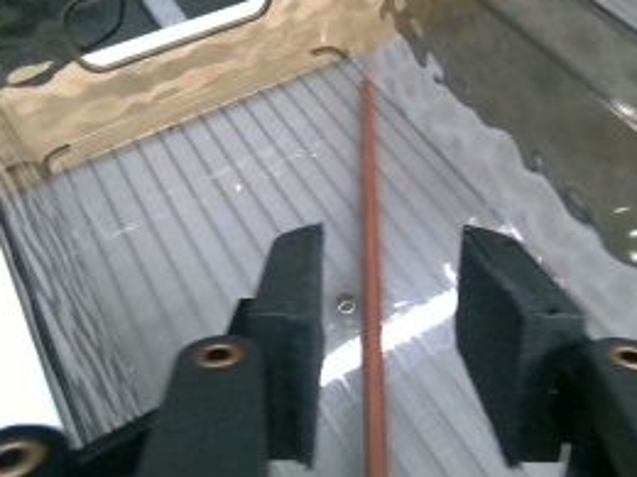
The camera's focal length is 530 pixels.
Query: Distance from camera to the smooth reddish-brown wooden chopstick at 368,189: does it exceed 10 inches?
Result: no
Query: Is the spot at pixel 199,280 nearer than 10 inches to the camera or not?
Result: yes
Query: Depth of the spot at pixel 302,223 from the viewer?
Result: 8.3 inches
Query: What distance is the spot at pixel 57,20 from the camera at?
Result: 7.7 inches
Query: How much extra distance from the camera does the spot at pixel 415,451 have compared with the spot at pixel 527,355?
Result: 3.5 inches
